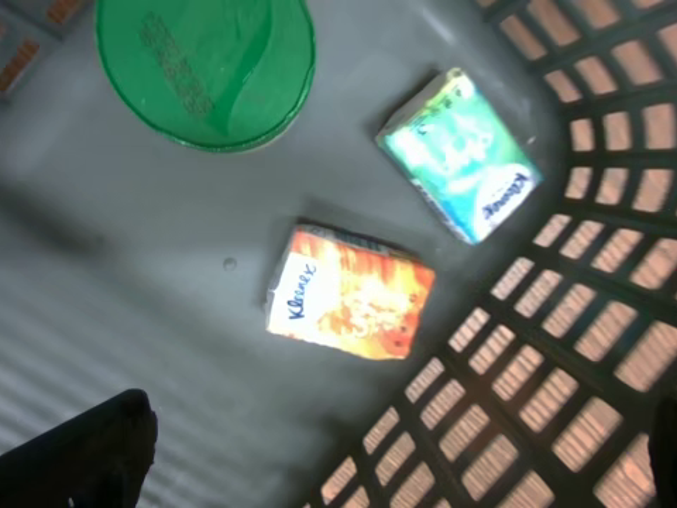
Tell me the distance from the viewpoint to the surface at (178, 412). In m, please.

Approx. 0.257 metres

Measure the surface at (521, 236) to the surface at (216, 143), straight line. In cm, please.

Approx. 17.1 centimetres

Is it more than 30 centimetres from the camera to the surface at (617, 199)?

Nope

